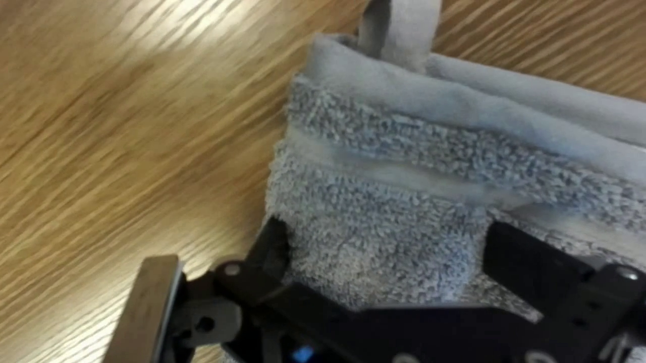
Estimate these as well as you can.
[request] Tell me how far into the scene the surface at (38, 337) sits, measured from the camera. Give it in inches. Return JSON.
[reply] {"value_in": 7.1}
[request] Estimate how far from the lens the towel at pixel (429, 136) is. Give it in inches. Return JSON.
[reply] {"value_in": 5.1}
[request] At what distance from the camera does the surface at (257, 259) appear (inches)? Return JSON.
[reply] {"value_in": 4.7}
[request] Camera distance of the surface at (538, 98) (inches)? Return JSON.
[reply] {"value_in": 5.0}
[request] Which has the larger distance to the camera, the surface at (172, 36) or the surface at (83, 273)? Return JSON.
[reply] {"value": "surface at (83, 273)"}
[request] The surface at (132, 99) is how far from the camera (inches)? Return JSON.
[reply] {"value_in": 5.4}
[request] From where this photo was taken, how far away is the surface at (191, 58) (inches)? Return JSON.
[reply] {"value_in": 5.1}
